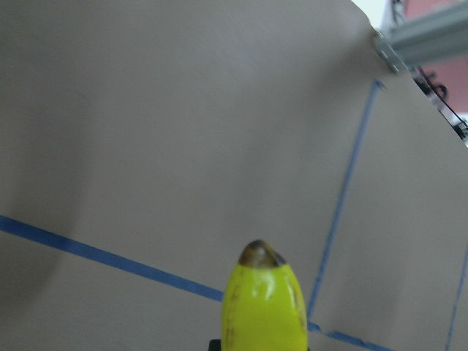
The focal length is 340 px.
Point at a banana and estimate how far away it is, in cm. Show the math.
Position in the image: (264, 311)
Edge pixels: (224, 295), (302, 295)
Size in pixels = 302 − 224 = 78 px
Physical size ≈ 2.9 cm
Depth = focal length × physical size / size in pixels = 340 × 2.9 / 78 = 12.6 cm
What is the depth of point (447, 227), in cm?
65.5
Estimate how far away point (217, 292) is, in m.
0.346
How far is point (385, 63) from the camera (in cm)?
51.6
